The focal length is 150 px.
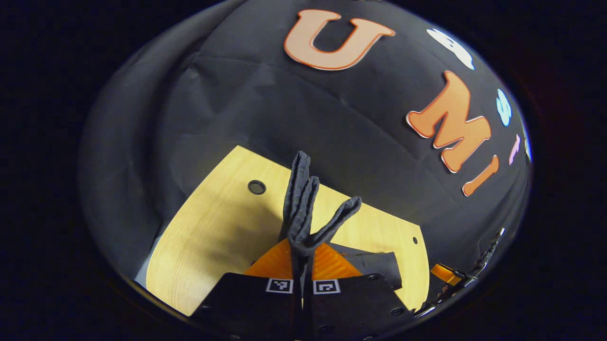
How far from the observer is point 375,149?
44.2cm

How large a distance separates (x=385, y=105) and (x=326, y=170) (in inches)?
13.68

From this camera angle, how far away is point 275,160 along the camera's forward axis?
2.079ft

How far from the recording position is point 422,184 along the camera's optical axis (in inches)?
18.12

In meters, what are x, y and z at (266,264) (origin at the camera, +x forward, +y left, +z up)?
(0.089, 0.026, -0.074)

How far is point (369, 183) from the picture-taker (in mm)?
566

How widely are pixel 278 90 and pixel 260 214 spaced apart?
1.429 ft

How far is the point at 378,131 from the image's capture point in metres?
0.400

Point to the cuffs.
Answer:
(301, 203)

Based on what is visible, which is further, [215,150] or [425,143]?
[215,150]

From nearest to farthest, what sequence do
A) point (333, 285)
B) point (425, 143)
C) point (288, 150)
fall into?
point (333, 285) → point (425, 143) → point (288, 150)

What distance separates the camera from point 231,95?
43.7cm

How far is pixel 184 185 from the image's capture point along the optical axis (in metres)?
0.639

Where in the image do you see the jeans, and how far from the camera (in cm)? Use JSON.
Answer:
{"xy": [374, 267], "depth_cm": 37.9}

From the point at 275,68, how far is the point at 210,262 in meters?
0.619

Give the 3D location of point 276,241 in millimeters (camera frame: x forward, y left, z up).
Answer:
(369, 72, -208)

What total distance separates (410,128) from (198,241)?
2.179 ft

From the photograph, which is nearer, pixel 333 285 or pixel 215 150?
pixel 333 285

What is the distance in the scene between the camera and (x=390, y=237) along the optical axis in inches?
23.05
